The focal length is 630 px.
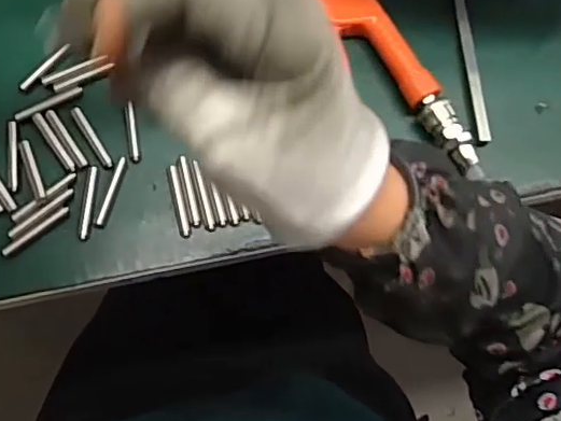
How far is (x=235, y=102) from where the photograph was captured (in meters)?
0.179

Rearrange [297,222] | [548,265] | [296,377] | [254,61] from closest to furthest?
1. [254,61]
2. [297,222]
3. [548,265]
4. [296,377]

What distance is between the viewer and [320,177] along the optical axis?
0.196 m

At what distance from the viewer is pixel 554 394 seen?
0.915ft

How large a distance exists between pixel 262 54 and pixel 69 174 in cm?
28.4

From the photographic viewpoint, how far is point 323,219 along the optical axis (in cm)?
20.6

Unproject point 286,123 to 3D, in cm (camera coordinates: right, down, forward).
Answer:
(0.2, -2.5, 18.1)

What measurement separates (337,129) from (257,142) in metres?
0.026

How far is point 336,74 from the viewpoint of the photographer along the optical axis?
183 mm

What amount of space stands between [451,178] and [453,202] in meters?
0.012

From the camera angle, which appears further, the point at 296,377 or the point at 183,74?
the point at 296,377

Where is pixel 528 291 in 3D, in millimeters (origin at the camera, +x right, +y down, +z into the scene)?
(104, 34, 271)

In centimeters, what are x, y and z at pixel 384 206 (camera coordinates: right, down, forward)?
(3.7, -0.2, 22.8)

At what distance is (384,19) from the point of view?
448mm

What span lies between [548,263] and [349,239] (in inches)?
3.72

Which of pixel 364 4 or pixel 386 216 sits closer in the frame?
pixel 386 216

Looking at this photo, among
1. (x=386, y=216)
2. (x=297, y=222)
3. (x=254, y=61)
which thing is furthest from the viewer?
(x=386, y=216)

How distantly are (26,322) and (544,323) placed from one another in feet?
2.057

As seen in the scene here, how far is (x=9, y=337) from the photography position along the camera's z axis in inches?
28.99

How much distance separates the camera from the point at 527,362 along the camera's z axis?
27.7 cm

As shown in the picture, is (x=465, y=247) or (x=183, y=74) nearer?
(x=183, y=74)

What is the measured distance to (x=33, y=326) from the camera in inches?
29.07

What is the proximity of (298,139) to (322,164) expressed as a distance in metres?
0.013
